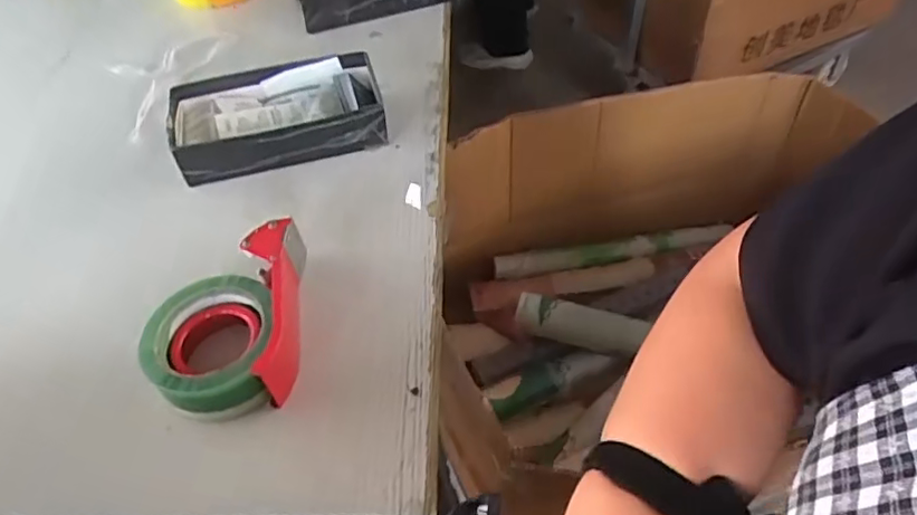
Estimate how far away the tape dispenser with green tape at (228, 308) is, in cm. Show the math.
Edges: (274, 219), (275, 408)
True size ≈ 15.4 cm
Size in the image = √((275 - 274)² + (408 - 219)²) = 189 px
Focal length ≈ 660 px
Depth = focal length × true size / size in the image = 660 × 15.4 / 189 = 53.8 cm
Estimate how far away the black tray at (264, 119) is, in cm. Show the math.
Edges: (168, 140), (380, 94)
True size ≈ 23.4 cm
Size in the image = √((380 - 168)² + (140 - 94)²) = 217 px
Depth = focal length × true size / size in the image = 660 × 23.4 / 217 = 71.2 cm
